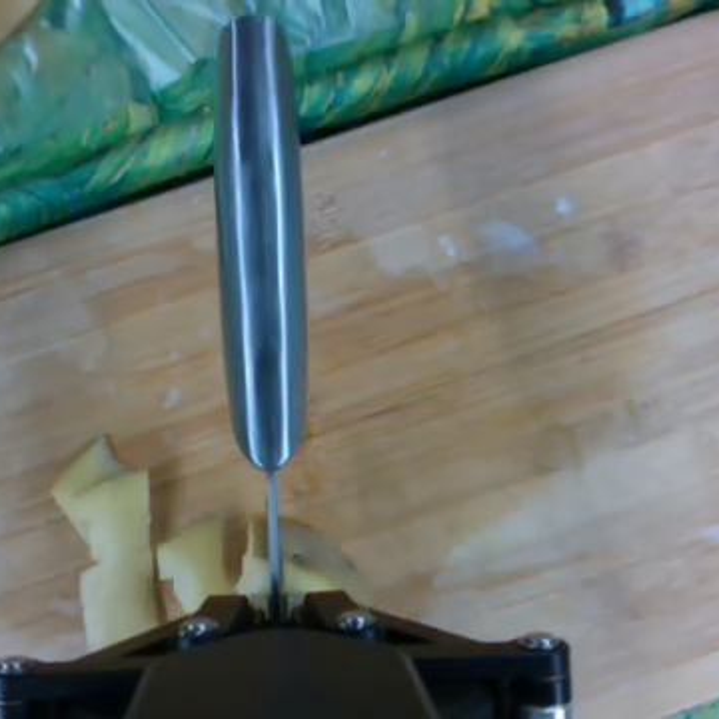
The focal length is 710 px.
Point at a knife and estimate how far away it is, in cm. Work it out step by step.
Location: (260, 240)
Edges: (223, 321), (306, 317)
Size in the image = sqrt((306 - 223)^2 + (321 - 317)^2) = 83 px
Actual size: about 1.7 cm
Distance = focal length * actual size / size in the image = 710 * 1.7 / 83 = 14.5 cm
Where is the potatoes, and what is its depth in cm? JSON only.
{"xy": [162, 566], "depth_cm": 25.1}
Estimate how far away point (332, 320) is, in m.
0.271
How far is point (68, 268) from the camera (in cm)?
25.7
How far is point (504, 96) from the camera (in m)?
0.281
